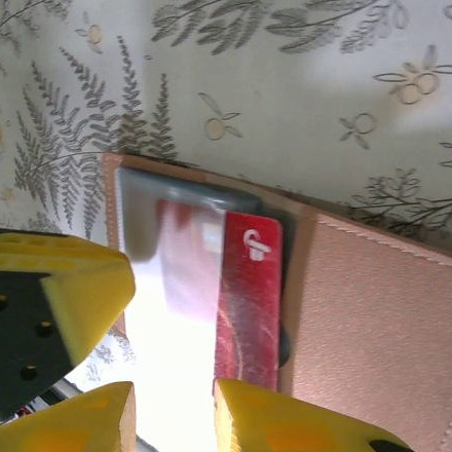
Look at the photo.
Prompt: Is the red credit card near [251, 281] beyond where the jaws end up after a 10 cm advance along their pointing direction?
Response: No

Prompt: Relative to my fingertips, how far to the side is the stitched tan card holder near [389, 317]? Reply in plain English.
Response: Measured sideways from the fingers, the position of the stitched tan card holder near [389, 317] is 6.3 cm right.

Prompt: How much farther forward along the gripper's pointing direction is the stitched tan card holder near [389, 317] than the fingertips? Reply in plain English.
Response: Measured along the approach axis, the fingertips are short of the stitched tan card holder near [389, 317] by 2.6 cm.

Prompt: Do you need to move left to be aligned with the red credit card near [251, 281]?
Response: No

